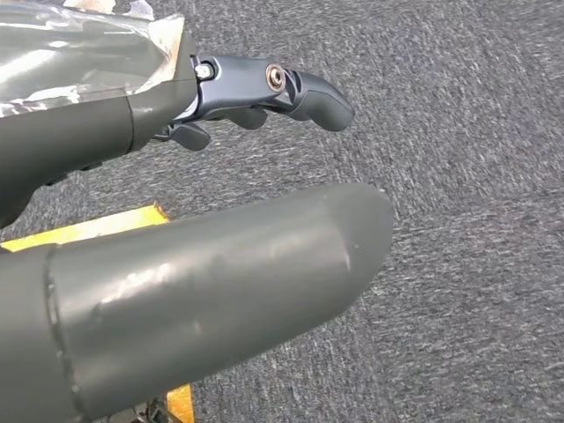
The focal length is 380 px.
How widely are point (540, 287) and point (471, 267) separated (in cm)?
7.4

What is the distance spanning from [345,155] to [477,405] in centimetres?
30.5

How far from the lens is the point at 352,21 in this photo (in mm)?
530

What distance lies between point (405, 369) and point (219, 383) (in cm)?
19.6

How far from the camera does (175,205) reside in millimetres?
443

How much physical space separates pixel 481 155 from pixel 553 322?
0.668ft

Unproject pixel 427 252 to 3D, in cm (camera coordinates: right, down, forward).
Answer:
(16.6, 4.7, 44.2)

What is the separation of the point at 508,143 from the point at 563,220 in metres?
0.110

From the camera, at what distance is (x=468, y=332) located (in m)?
0.417

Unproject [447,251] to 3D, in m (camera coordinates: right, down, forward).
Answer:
(0.188, 0.046, 0.443)

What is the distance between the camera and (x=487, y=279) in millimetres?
435

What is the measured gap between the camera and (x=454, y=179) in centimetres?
47.1

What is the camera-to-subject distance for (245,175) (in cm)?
45.8

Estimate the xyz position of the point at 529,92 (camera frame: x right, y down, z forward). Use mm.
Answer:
(319, -154, 506)

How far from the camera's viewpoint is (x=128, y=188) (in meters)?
0.446

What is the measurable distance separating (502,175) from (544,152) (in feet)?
0.201

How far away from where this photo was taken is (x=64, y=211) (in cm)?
43.4

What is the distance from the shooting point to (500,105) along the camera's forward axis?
500 mm
